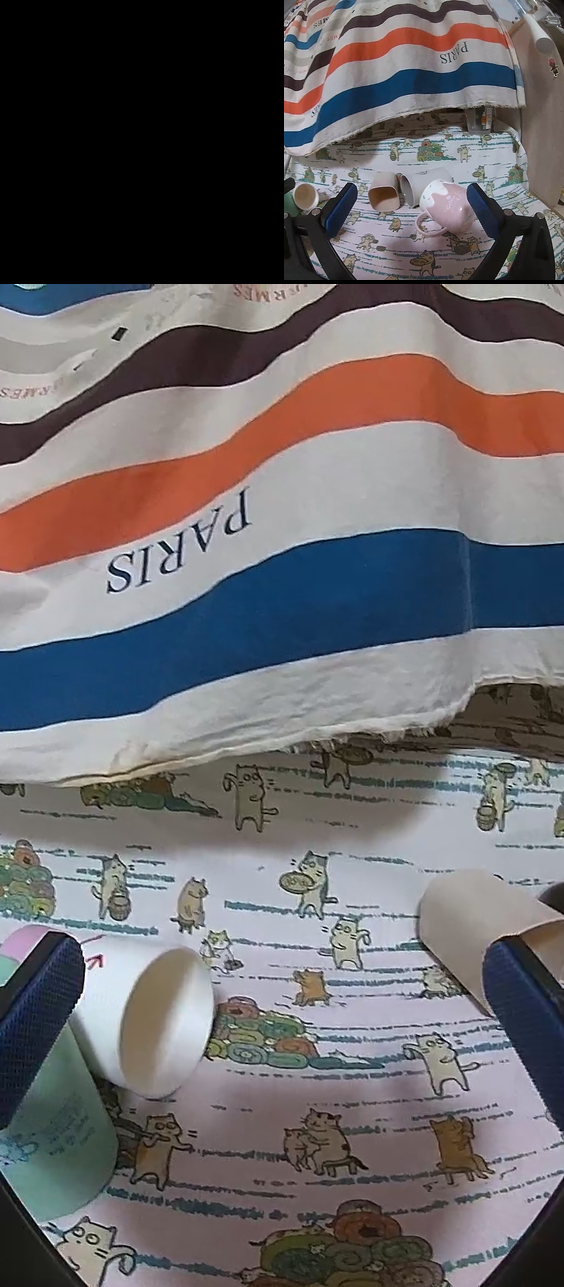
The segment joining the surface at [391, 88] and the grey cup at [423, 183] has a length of 243 mm.
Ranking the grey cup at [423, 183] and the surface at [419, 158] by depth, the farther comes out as the surface at [419, 158].
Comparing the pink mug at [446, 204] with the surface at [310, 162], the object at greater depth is the surface at [310, 162].
